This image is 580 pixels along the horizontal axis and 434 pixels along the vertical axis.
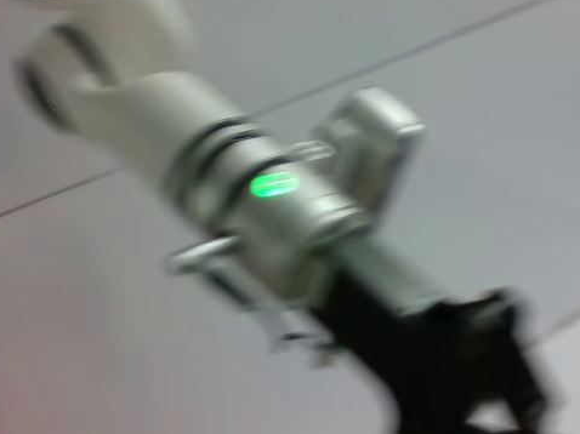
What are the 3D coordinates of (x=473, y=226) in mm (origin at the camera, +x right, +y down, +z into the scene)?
(190, 9, 752)

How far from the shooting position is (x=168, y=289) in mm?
610

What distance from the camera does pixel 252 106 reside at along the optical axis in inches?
24.01

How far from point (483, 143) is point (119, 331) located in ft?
1.310

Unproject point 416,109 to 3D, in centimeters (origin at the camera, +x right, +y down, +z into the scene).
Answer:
(12.0, -10.1, 69.1)

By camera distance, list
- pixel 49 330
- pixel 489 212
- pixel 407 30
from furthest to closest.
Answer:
1. pixel 489 212
2. pixel 407 30
3. pixel 49 330

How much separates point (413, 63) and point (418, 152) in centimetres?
8.4

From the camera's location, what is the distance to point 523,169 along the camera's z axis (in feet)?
2.551

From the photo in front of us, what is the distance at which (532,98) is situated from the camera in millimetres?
760

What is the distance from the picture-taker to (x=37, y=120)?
53.9 cm

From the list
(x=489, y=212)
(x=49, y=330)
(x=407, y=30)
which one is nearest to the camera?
(x=49, y=330)

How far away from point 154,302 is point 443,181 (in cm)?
30.4

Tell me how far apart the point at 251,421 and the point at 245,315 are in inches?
4.11

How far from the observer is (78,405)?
59.6cm

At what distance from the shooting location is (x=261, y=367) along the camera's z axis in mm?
667

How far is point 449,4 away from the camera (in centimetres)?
67.7

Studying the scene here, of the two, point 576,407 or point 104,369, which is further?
point 576,407

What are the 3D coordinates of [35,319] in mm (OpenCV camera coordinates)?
(-191, 78, 567)

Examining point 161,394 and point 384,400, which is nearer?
point 161,394

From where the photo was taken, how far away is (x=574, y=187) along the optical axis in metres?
0.822

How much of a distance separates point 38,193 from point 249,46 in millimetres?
198

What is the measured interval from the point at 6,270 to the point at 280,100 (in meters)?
0.251
